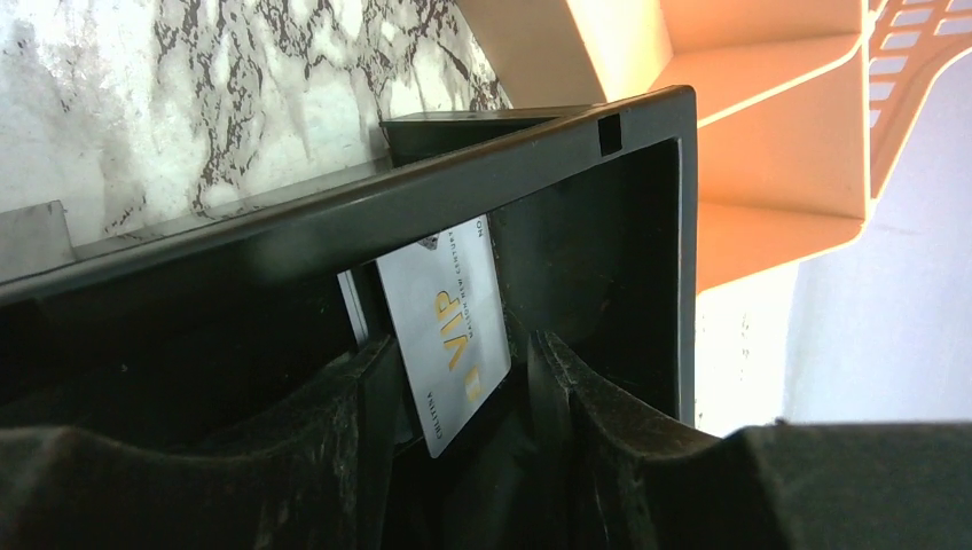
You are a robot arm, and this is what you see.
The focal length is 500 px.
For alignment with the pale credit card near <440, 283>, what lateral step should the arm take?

0.8 cm to the left

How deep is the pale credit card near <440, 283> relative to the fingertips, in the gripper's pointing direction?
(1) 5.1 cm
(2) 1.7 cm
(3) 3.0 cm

2

